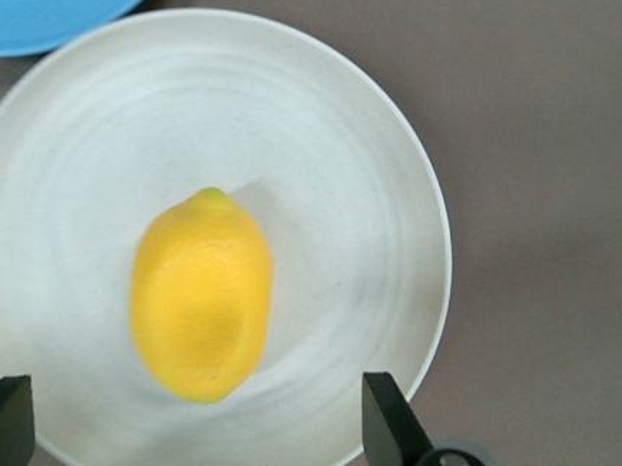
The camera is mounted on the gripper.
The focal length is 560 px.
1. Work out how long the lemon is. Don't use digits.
three inches
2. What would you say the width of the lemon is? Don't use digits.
two inches
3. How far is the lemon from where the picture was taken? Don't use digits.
nine inches
